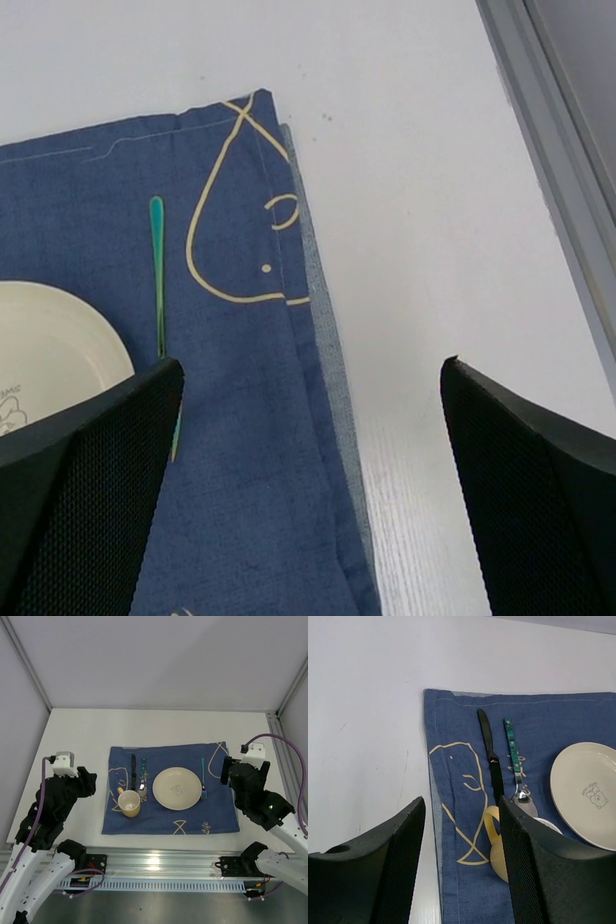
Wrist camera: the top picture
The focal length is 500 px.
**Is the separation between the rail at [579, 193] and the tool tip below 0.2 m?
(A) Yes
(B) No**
B

